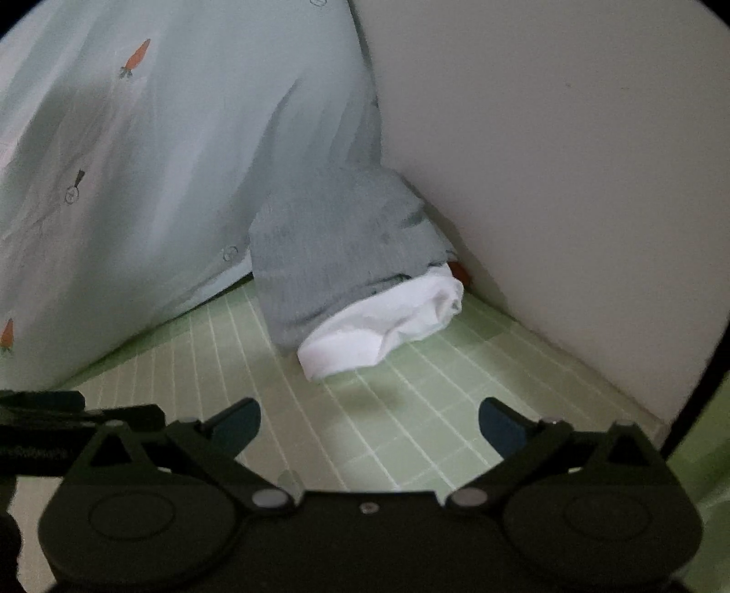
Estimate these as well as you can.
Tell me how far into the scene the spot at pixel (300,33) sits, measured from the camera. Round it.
0.35 m
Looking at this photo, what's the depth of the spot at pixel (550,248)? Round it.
0.32 m
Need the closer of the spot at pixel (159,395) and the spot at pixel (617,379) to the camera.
the spot at pixel (617,379)
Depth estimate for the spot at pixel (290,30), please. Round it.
0.34 m
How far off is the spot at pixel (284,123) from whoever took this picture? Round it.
0.42 m
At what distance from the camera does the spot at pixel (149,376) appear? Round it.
0.37 m
